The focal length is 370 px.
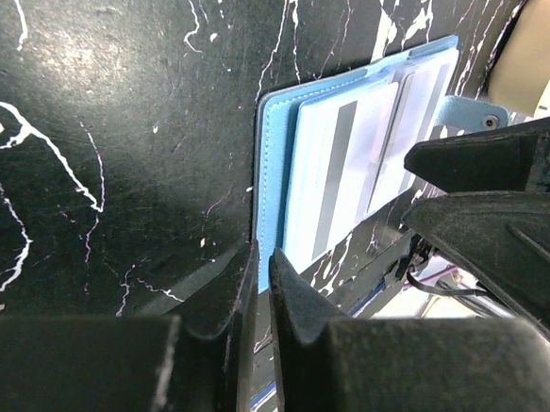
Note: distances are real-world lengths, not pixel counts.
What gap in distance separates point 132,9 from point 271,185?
0.267ft

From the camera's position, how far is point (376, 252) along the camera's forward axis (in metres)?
0.324

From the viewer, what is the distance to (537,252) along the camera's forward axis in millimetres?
134

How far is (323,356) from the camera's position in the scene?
4.1 centimetres

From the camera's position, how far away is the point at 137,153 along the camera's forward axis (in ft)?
0.324

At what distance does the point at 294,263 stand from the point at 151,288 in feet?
0.265

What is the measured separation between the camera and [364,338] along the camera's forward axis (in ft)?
0.109

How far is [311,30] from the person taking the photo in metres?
0.125

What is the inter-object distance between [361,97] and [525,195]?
0.073 metres

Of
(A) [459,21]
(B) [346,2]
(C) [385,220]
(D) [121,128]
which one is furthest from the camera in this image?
(C) [385,220]

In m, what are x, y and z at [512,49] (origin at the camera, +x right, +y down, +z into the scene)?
(0.184, -0.121, 0.286)

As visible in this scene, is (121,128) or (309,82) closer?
(121,128)

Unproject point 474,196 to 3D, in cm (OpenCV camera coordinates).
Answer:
(7.3, -0.3, 13.7)

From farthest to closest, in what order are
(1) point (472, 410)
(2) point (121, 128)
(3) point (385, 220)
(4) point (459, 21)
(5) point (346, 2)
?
(3) point (385, 220) → (4) point (459, 21) → (5) point (346, 2) → (2) point (121, 128) → (1) point (472, 410)

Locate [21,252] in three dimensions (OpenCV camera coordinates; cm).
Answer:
(-6.2, 1.1, 8.8)

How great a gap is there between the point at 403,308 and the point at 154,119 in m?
0.594

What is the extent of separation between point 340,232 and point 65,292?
0.486 ft

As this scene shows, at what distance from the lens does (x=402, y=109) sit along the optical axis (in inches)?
7.76

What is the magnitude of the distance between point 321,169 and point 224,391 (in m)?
0.114

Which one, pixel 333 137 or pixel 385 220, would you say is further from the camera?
pixel 385 220

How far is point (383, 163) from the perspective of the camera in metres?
0.211

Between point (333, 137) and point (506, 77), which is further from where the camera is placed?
point (506, 77)

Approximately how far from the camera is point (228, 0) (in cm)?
9.6
